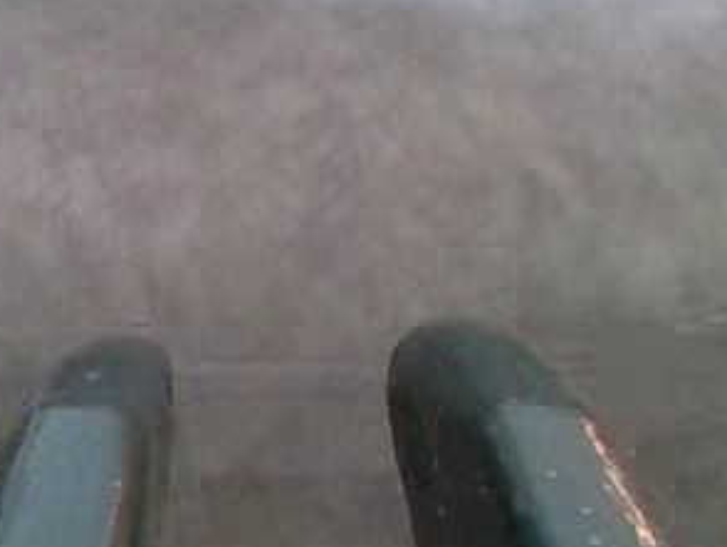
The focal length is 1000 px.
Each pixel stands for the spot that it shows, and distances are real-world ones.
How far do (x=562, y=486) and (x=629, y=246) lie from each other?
0.301m

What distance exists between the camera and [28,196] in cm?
32.1

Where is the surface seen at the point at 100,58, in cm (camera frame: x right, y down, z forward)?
(-10.0, -8.2, 36.8)

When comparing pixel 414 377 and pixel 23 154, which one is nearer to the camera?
pixel 414 377

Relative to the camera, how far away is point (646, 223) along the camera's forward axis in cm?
36.5

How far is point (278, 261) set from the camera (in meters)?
0.330

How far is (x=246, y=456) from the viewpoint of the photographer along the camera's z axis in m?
0.332

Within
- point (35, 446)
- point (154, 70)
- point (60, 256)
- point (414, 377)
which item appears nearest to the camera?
point (35, 446)

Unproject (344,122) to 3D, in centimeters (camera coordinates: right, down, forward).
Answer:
(-0.8, -5.4, 35.9)

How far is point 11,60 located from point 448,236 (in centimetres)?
17.7

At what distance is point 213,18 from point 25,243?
5.22 inches

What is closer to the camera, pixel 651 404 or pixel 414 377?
pixel 414 377

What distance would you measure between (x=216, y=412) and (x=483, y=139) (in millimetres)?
136

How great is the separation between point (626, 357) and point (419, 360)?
0.913 ft

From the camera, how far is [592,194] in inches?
14.35

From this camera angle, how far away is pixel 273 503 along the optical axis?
0.342m

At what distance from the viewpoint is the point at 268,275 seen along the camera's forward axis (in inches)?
12.91

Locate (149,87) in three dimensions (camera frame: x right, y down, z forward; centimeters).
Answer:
(-7.9, -6.8, 35.8)

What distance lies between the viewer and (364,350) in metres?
0.334

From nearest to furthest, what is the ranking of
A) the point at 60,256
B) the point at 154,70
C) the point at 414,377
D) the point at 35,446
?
the point at 35,446 → the point at 414,377 → the point at 60,256 → the point at 154,70

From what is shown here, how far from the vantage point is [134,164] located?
334 mm

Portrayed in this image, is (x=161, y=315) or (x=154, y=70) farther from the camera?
(x=154, y=70)

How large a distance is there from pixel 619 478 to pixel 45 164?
0.951 feet
